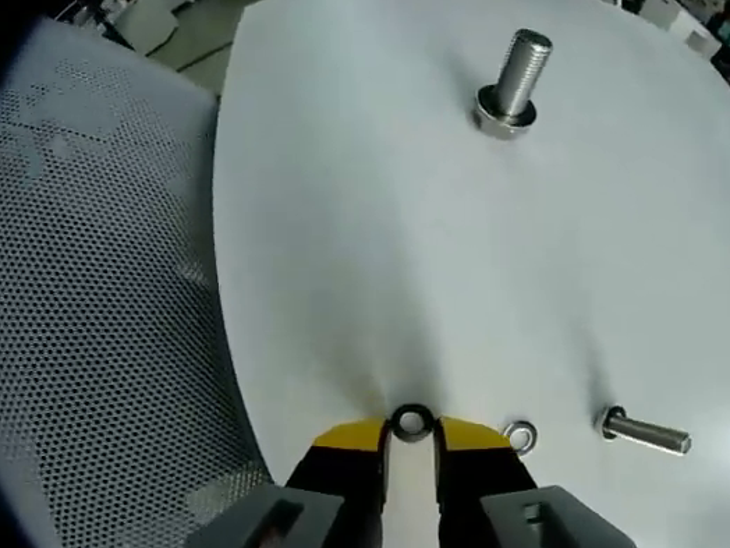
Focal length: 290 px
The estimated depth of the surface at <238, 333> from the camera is 135 millimetres.
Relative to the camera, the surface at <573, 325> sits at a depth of 116 millimetres.
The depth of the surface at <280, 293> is 137 millimetres.
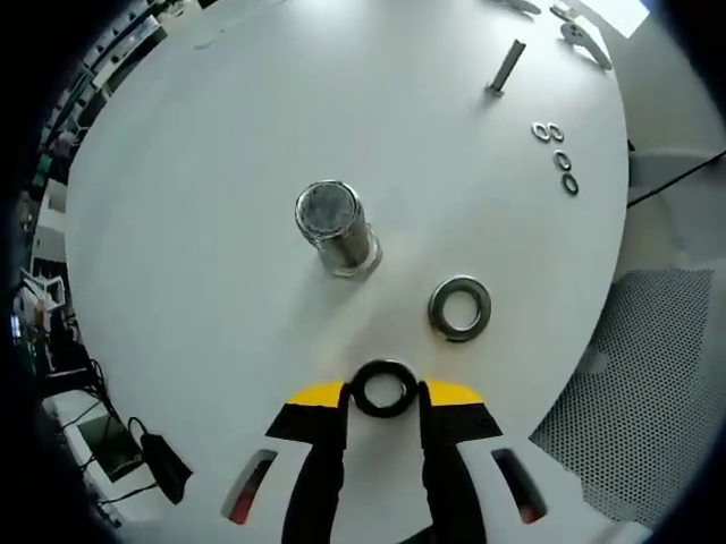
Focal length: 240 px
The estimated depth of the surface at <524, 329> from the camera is 125 millimetres.
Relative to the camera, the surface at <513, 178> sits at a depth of 132 millimetres.
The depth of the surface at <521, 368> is 123 millimetres.
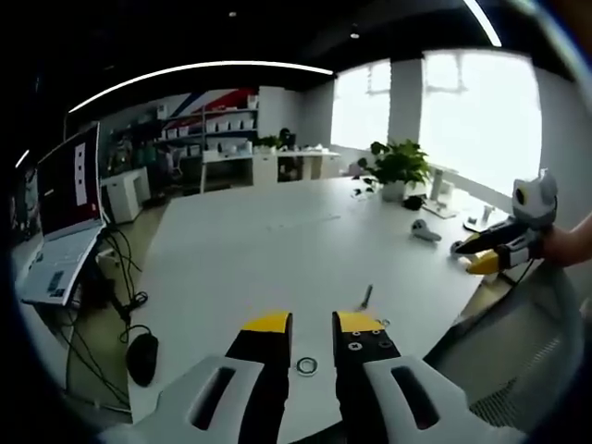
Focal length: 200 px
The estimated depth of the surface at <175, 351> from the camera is 232 millimetres.
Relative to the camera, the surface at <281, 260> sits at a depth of 513 millimetres.
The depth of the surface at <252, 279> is 435 millimetres.
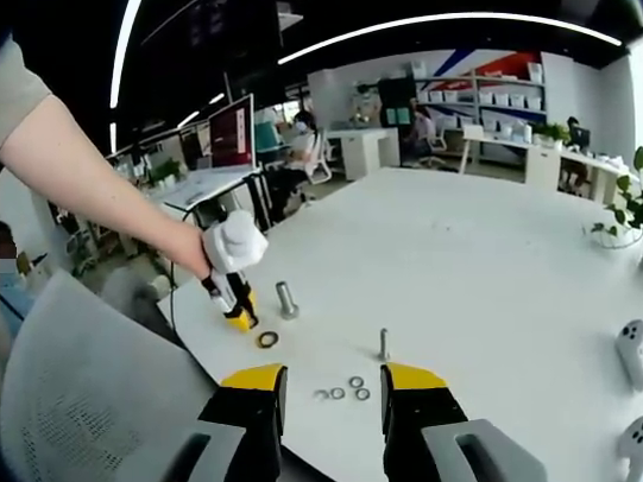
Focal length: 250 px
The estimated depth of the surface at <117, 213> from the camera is 227 millimetres.
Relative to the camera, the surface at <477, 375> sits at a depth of 239 millimetres.
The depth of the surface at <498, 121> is 3665 millimetres.
